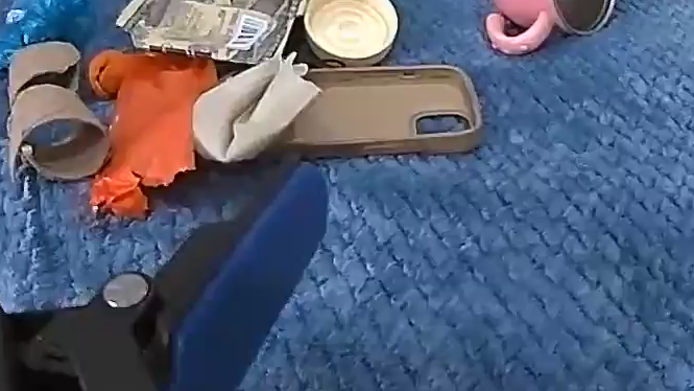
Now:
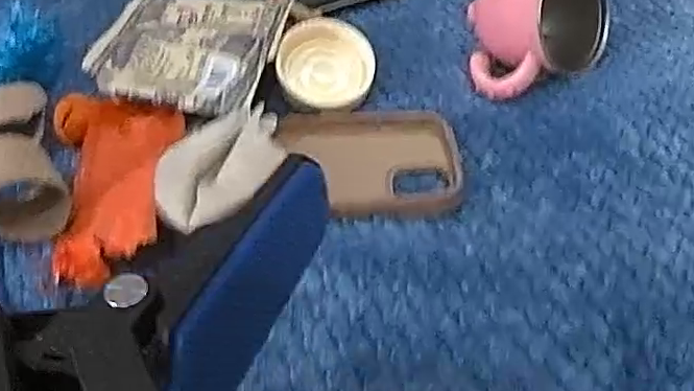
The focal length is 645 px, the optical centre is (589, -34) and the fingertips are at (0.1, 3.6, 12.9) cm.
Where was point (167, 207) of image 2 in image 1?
[205, 142]
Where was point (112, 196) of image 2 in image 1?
[148, 136]
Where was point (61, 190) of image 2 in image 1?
[99, 131]
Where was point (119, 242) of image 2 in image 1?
[157, 174]
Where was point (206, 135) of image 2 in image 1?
[239, 81]
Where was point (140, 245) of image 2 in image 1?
[179, 174]
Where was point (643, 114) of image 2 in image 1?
[649, 68]
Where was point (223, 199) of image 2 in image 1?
[257, 133]
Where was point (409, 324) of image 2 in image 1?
[433, 247]
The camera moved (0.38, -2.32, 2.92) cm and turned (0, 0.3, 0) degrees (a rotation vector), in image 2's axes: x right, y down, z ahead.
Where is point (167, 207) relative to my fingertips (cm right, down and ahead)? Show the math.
In image 1: (205, 142)
Lens distortion: too large to triangulate
Depth by eye ≈ 21.9 cm
Right of the camera ≈ -18.1 cm
Down from the camera ≈ 10.4 cm
From the fingertips = (right, down, depth) − fingertips = (-18.1, 10.4, 21.9) − (0.1, 3.6, 12.9) = (-18.2, 6.8, 9.0) cm
Between the fingers? no
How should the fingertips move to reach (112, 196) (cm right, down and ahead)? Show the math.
In image 1: (148, 136)
Lens distortion: too large to triangulate
Depth by eye ≈ 22.3 cm
Right of the camera ≈ -22.1 cm
Down from the camera ≈ 10.6 cm
From the fingertips = (right, down, depth) − fingertips = (-22.1, 10.6, 22.3) − (0.1, 3.6, 12.9) = (-22.2, 7.0, 9.4) cm
Between the fingers? no
